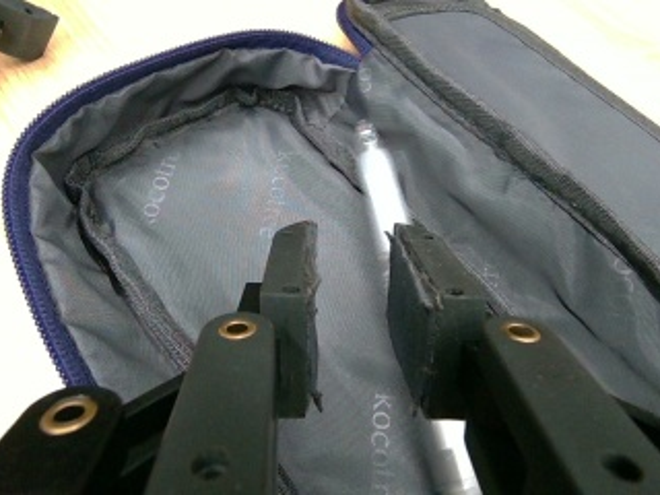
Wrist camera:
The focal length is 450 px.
Checking: how far is the open pouch seen at 221,207 from my camera right now, in cm?
15.7 centimeters
What's the depth of point 64,279 in this frame, in cm?
11.5 centimeters
What distance is point 223,351 from the camera at, in cm?
6.6 centimeters
How much is the distance from the white pen seen at 384,186 to the open pouch seen at 221,207, in cm?
5.9 centimeters
How much is the distance from point 578,110 to point 223,176, in cm?
13.7 centimeters
From the camera, how far is the white pen seen at 384,186, in cm?
16.5 centimeters
